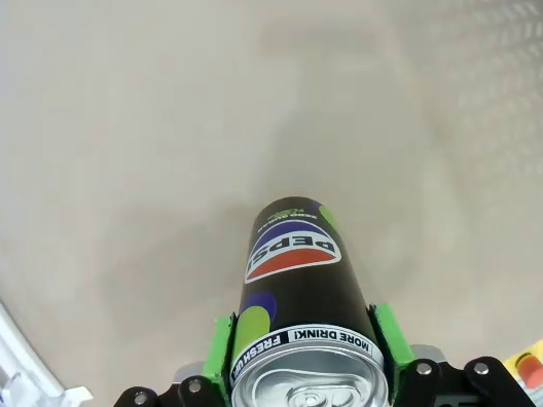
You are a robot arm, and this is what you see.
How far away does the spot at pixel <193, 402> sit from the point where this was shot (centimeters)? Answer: Approx. 9.3 cm
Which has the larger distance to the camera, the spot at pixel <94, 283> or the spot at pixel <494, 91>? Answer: The spot at pixel <94, 283>
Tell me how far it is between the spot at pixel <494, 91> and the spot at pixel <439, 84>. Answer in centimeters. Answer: Approx. 4.6 cm
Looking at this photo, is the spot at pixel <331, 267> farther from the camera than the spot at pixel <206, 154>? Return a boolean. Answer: False
